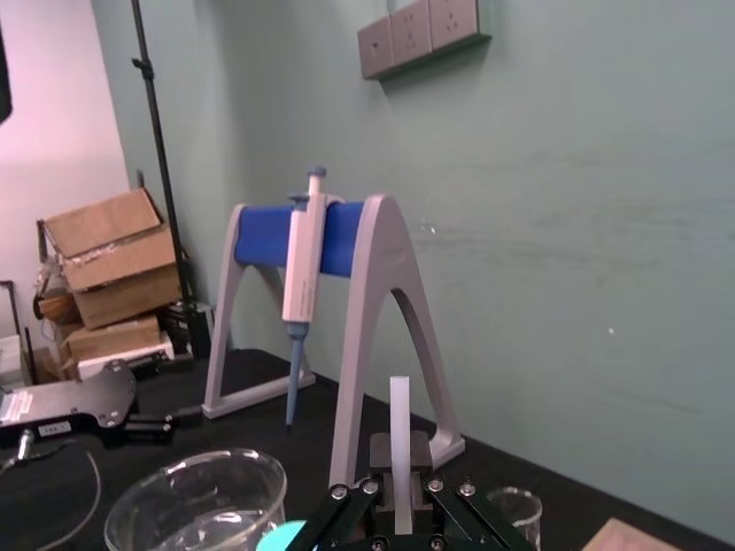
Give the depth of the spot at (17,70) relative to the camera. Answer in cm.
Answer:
The camera is 208.6cm from the spot at (17,70).
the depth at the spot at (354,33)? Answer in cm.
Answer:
That's 87.8cm.
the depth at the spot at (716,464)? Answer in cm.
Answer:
Around 55.7cm.
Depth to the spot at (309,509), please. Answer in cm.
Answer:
40.8cm.
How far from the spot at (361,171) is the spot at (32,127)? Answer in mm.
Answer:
About 2057mm apart.
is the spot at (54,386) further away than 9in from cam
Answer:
Yes.
